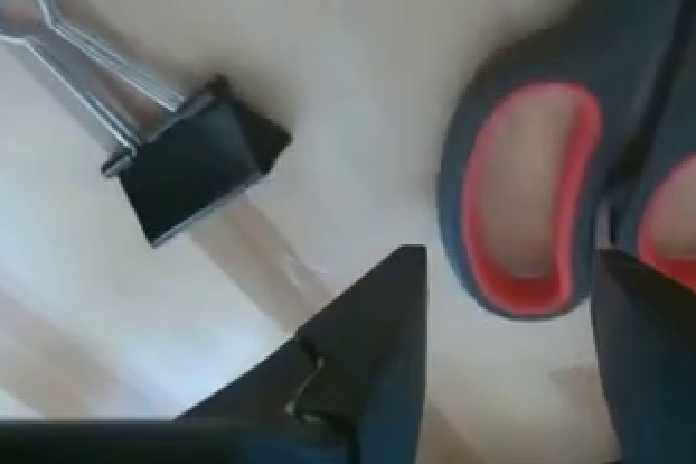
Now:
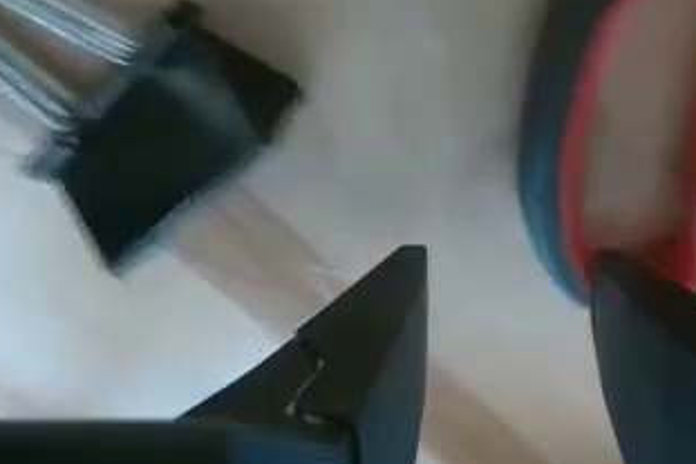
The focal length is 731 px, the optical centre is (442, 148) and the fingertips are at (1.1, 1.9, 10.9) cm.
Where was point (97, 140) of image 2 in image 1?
[148, 155]
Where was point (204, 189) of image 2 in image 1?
[219, 198]
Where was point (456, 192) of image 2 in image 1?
[389, 208]
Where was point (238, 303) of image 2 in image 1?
[231, 277]
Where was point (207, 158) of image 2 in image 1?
[221, 176]
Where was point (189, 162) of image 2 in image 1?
[208, 177]
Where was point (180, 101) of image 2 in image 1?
[207, 138]
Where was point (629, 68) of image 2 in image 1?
[506, 154]
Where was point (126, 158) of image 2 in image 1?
[167, 170]
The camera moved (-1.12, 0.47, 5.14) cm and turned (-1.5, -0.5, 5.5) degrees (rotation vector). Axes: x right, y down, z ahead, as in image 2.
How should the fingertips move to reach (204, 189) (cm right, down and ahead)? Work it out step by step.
Match in image 1: (219, 198)
Lens distortion: small
Corrected for the turn = (219, 198) rotated by (1.5, 0.5, -5.5) degrees = (231, 199)
Disparity in x = 231 − 204 = 27 px
Pixels from centre = 231 − 442 = -211 px
Depth = (focal length × move right − pixels from centre × move ahead) ÷ disparity = (731 × (-1.12) − (-211) × 5.14) ÷ 27 = (-818.72 − (-1084.54)) ÷ 27 = 265.82 ÷ 27 = 9.8 cm
Right of the camera = (x − centre x) × depth ÷ focal length = (204 − 442) × 9.8 ÷ 731 = -3.2 cm
Down from the camera = (y − centre y) × depth ÷ focal length = (189 − 148) × 9.8 ÷ 731 = 0.5 cm
From the fingertips = (right, down, depth) − fingertips = (-3.2, 0.5, 9.8) − (1.1, 1.9, 10.9) = (-4.3, -1.4, -1.1) cm
Between the fingers? maybe
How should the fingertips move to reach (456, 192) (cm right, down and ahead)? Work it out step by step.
Match in image 1: (389, 208)
Lens distortion: small
Corrected for the turn = (389, 208) rotated by (1.5, 0.5, -5.5) degrees = (401, 193)
Disparity in x = 401 − 456 = -55 px
Pixels from centre = 401 − 442 = -41 px
Depth = (focal length × move right − pixels from centre × move ahead) ÷ disparity = (731 × (-1.12) − (-41) × 5.14) ÷ (-55) = (-818.72 − (-210.74)) ÷ (-55) = -607.98 ÷ (-55) = 11.1 cm
Right of the camera = (x − centre x) × depth ÷ focal length = (456 − 442) × 11.1 ÷ 731 = 0.2 cm
Down from the camera = (y − centre y) × depth ÷ focal length = (192 − 148) × 11.1 ÷ 731 = 0.7 cm
From the fingertips = (right, down, depth) − fingertips = (0.2, 0.7, 11.1) − (1.1, 1.9, 10.9) = (-0.9, -1.2, 0.2) cm
Between the fingers? maybe
